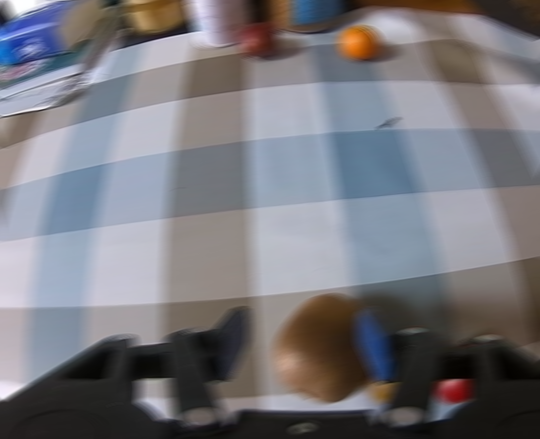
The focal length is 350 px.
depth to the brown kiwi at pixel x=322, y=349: 16.1 cm
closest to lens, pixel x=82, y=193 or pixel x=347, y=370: Pixel x=347, y=370
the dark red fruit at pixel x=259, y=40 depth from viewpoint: 31.3 cm
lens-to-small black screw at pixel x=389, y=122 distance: 28.0 cm
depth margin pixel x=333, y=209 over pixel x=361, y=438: 19.5 cm
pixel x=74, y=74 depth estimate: 36.3 cm
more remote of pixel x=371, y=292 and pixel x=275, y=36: Pixel x=275, y=36
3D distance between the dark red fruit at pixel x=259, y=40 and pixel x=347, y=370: 30.2 cm
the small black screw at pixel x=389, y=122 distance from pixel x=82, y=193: 27.8 cm
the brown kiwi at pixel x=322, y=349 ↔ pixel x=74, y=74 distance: 42.6 cm
